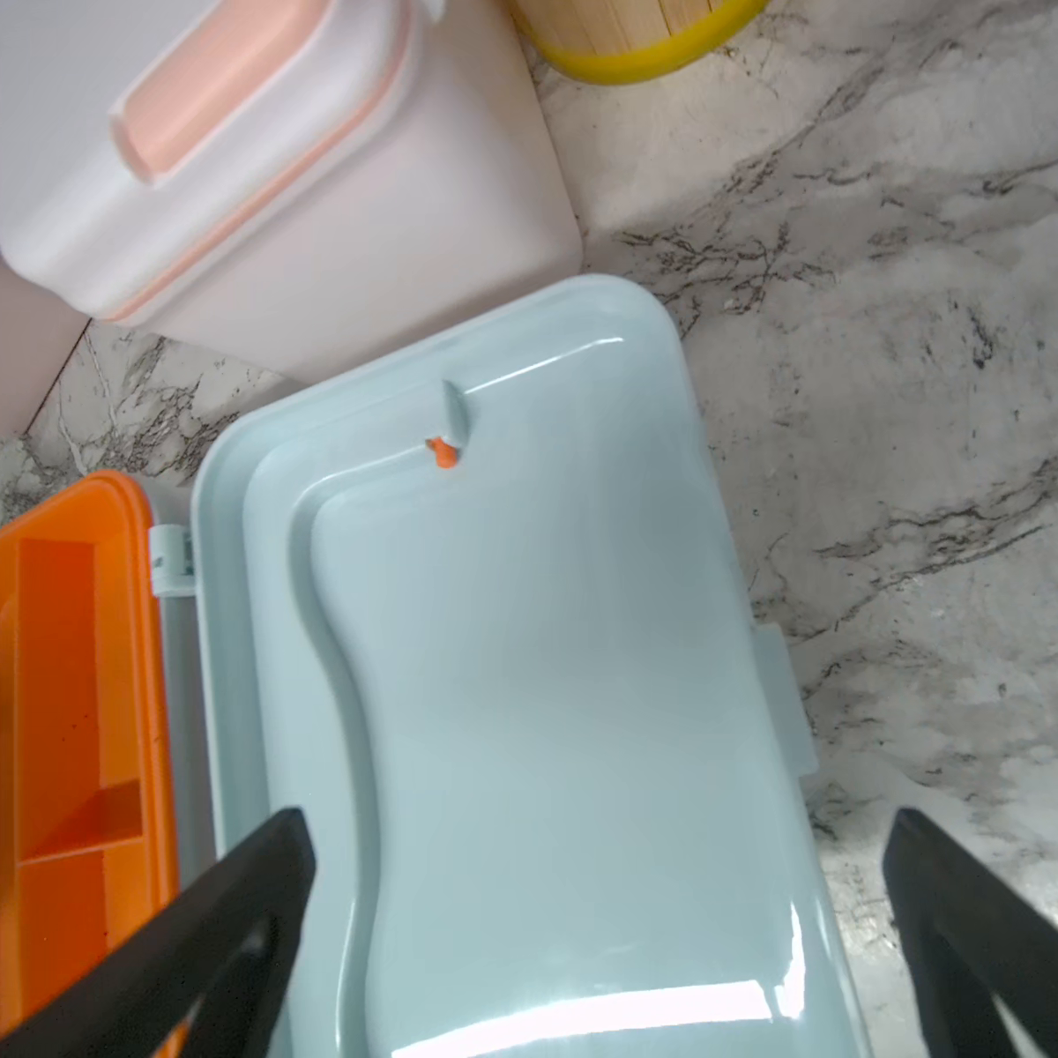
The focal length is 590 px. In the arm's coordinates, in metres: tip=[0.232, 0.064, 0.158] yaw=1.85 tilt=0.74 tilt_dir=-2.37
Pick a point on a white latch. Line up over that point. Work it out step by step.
White latch: pixel (167, 538)
Spot straight below the gripper: (698, 771)
Gap right in the picture ≈ -0.165 m
Gap up in the picture ≈ 0.058 m
Picture right, in the arm's axes = (cos(yaw), sin(yaw)) = (cos(1.85), sin(1.85)) = (-0.276, 0.961)
Picture up, in the arm's axes = (-sin(yaw), cos(yaw)) = (-0.961, -0.276)
Move = gap right * picture right + gap up * picture up = -0.165 * (-0.276, 0.961) + 0.058 * (-0.961, -0.276) = (-0.010, -0.175) m
New position = tip + move = (0.232, 0.064) + (-0.010, -0.175) = (0.222, -0.111) m
Distance to move = sqrt((-0.010)^2 + (-0.175)^2) = 0.175 m
Lined up already (within 0.02 m)? 0.175 >= 0.02, so no
